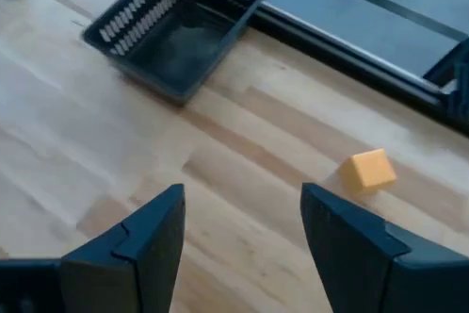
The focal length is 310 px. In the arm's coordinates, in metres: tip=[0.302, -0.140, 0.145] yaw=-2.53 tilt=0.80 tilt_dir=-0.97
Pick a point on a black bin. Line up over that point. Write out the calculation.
Black bin: at (179, 25)
Spot straight below the gripper: (230, 248)
Error right in the picture ≈ -0.055 m
Error up in the picture ≈ 0.242 m
Picture right, in the arm's axes = (cos(yaw), sin(yaw)) = (cos(-2.53), sin(-2.53)) = (-0.819, -0.574)
Picture up, in the arm's axes = (-sin(yaw), cos(yaw)) = (0.574, -0.819)
Move = error right × picture right + error up × picture up = -0.055 × (-0.819, -0.574) + 0.242 × (0.574, -0.819) = (0.184, -0.167) m
New position = tip + move = (0.302, -0.140) + (0.184, -0.167) = (0.486, -0.307) m
Length of the move = √(0.184² + (-0.167)²) = 0.248 m
Lined up before the move (within 0.02 m)? 0.248 ≥ 0.02, so no
